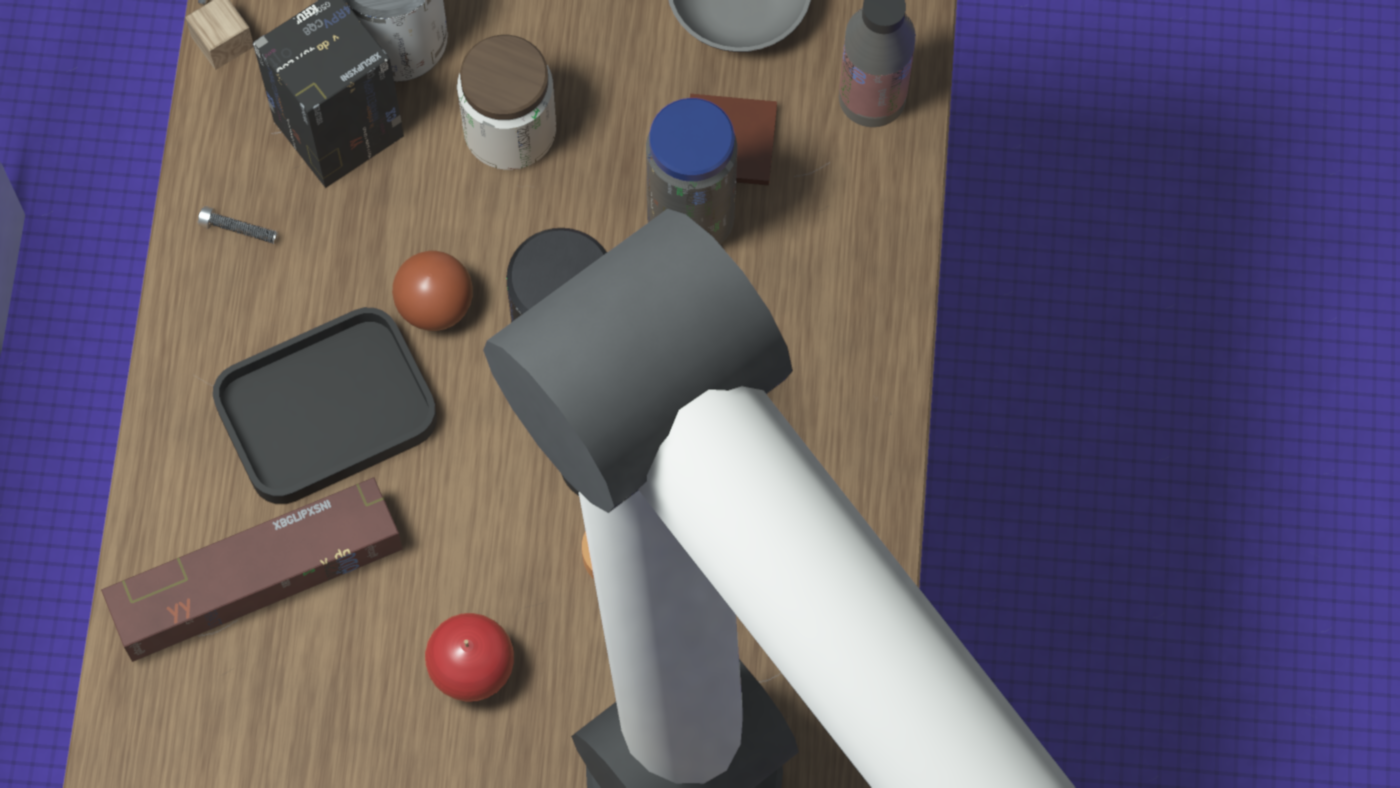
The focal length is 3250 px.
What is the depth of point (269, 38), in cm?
225.1
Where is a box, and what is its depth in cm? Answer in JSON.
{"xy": [252, 569], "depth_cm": 221.0}
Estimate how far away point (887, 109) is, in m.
2.348
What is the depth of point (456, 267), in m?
2.279
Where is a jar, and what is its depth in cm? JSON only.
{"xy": [693, 165], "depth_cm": 220.4}
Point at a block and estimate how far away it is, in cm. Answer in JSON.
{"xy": [219, 32], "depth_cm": 235.8}
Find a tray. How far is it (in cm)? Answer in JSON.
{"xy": [324, 405], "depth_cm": 229.0}
